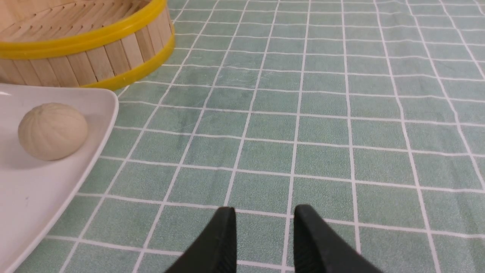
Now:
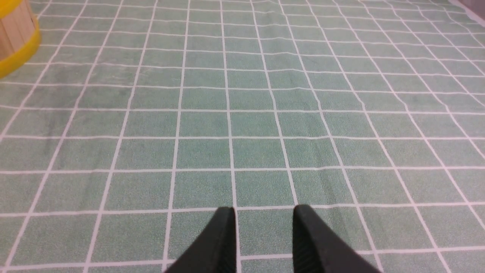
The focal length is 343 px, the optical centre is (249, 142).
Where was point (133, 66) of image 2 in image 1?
[255, 70]
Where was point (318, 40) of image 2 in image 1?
[453, 43]
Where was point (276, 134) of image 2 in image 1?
[404, 146]
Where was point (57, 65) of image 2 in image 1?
[189, 67]
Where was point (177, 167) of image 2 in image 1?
[295, 172]
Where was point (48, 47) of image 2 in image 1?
[181, 50]
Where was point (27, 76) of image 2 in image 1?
[164, 76]
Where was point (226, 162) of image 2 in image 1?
[346, 173]
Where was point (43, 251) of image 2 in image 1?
[174, 239]
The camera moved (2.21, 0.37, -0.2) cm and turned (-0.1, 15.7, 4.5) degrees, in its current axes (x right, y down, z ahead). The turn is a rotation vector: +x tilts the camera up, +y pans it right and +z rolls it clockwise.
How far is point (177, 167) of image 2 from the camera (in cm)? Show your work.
In image 1: (295, 172)
Lens distortion: small
Corrected for the turn = (295, 172) rotated by (0.1, -15.7, -4.5) degrees = (203, 171)
Shift in x = 203 - 177 = 26 px
Pixels from centre = 203 - 249 = -46 px
Depth = (focal length · move right - pixels from centre · move ahead) / shift = (343 · 2.21 - (-46) · (-0.2)) / 26 = (758.03 - 9.2) / 26 = 748.83 / 26 = 28.8 cm
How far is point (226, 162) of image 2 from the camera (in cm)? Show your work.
In image 1: (346, 173)
Lens distortion: small
Corrected for the turn = (346, 173) rotated by (0.1, -15.7, -4.5) degrees = (252, 167)
Shift in x = 252 - 226 = 26 px
Pixels from centre = 252 - 249 = 3 px
Depth = (focal length · move right - pixels from centre · move ahead) / shift = (343 · 2.21 - 3 · (-0.2)) / 26 = (758.03 - (-0.6)) / 26 = 758.63 / 26 = 29.2 cm
